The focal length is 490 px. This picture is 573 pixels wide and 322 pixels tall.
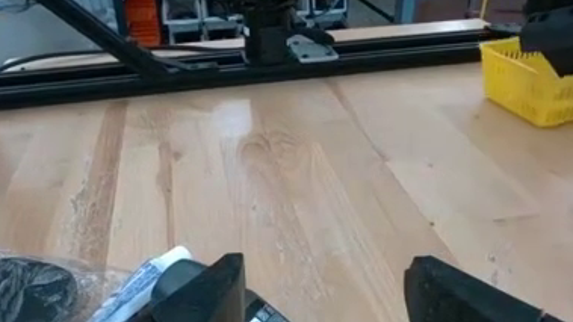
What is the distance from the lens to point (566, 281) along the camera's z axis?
1.016 ft

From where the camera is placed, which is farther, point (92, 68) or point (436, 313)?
point (92, 68)

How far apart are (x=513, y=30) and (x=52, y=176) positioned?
0.604m

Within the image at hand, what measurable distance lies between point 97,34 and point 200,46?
6.47 inches

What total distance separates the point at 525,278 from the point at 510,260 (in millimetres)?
18

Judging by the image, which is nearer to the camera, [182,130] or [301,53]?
[182,130]

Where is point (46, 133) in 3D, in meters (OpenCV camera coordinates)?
(-0.244, -0.027, 0.492)

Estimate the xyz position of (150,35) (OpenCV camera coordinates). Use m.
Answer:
(-0.649, -0.594, 2.353)

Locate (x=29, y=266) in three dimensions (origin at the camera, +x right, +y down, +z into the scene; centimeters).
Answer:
(-16.5, 6.8, 30.5)

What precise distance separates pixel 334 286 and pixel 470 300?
0.235 metres

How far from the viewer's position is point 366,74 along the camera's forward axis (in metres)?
0.620

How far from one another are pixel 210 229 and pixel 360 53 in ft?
1.188

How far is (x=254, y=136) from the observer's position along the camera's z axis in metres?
0.482

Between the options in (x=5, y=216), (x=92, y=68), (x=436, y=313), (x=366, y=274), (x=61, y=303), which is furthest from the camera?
(x=92, y=68)

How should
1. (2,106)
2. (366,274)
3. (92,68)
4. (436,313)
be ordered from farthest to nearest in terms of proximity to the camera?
(92,68) > (2,106) > (366,274) > (436,313)

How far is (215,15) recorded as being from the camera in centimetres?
219.3

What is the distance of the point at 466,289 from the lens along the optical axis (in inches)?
3.31

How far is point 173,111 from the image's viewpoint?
1.758 feet

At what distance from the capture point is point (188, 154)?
45.4cm

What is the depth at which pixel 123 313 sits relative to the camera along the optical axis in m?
0.270

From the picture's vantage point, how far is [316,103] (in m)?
0.547

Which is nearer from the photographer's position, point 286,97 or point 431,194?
point 431,194

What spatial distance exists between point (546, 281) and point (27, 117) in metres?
0.508
